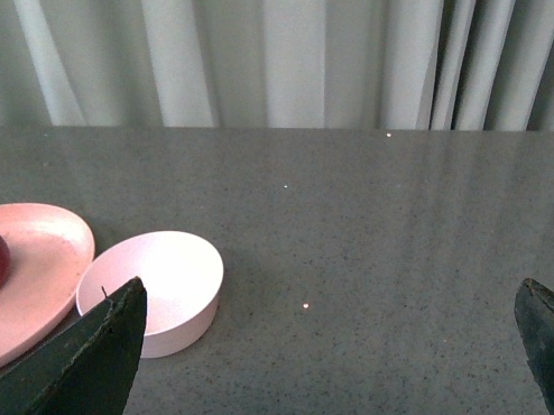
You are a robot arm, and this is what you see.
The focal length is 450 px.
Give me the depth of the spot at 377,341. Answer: 37.3 centimeters
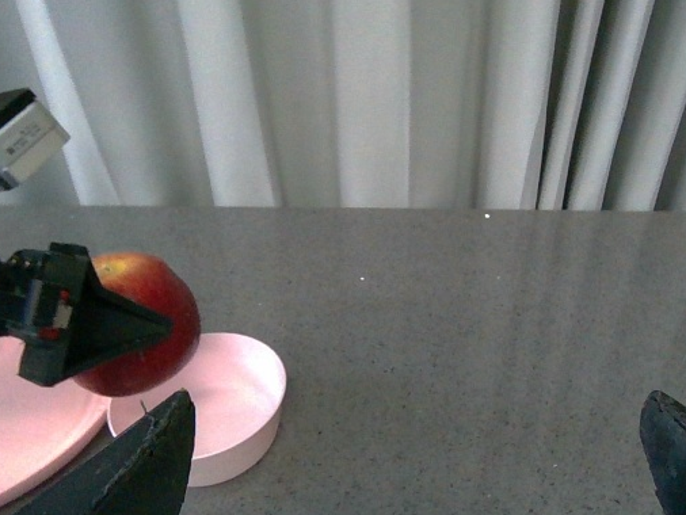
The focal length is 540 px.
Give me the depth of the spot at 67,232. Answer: 68.6 centimeters
